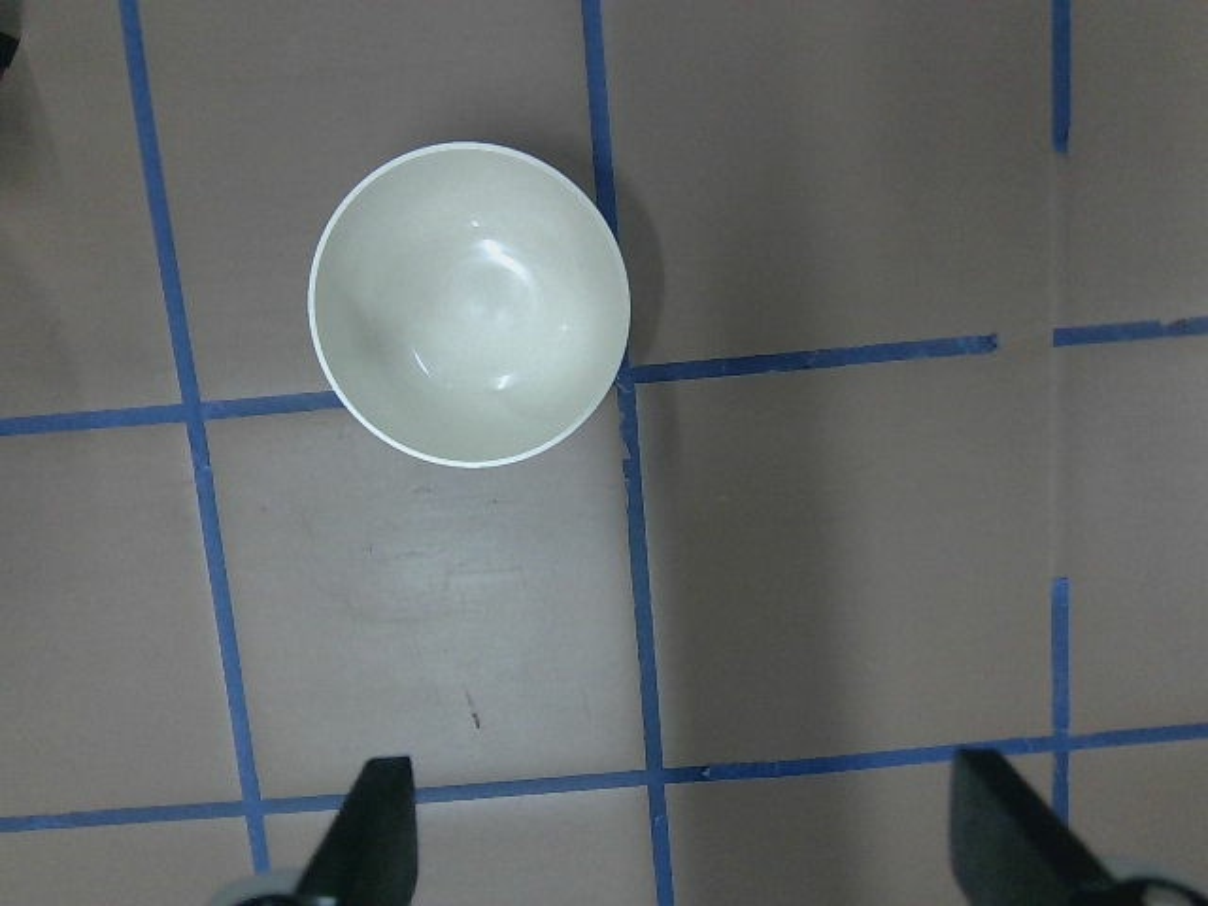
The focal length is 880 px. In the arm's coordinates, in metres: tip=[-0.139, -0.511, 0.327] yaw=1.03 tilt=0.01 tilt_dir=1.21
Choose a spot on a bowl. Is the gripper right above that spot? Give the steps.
Bowl: pixel (467, 301)
Where the gripper would land: (630, 492)
Gap right in the image ~ -0.087 m
Gap up in the image ~ 0.108 m
Image right, in the arm's axes = (cos(yaw), sin(yaw)) = (cos(1.03), sin(1.03)) = (0.515, 0.857)
Image up, in the arm's axes = (-sin(yaw), cos(yaw)) = (-0.857, 0.515)
Move = gap right * image right + gap up * image up = -0.087 * (0.515, 0.857) + 0.108 * (-0.857, 0.515) = (-0.137, -0.019) m
New position = tip + move = (-0.139, -0.511) + (-0.137, -0.019) = (-0.276, -0.530) m
Length of the move = sqrt((-0.137)**2 + (-0.019)**2) = 0.138 m
Lined up (within 0.02 m)? 0.138 >= 0.02, so no
